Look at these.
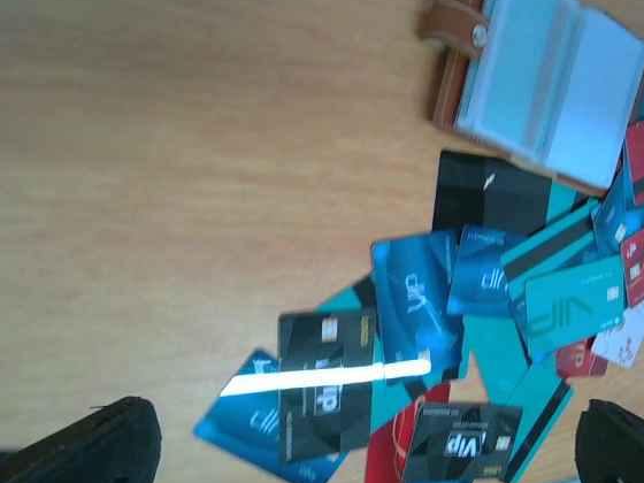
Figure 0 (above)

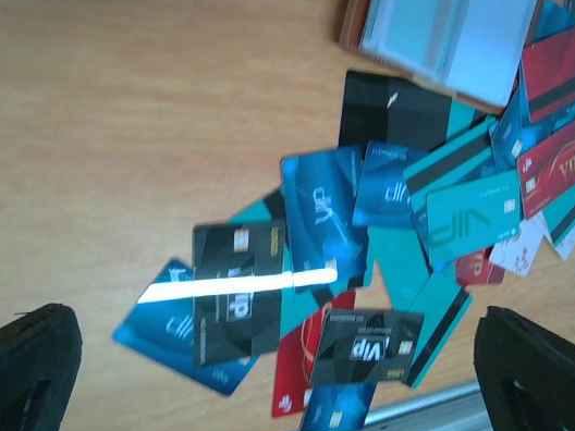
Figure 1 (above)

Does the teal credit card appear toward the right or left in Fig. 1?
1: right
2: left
1: right
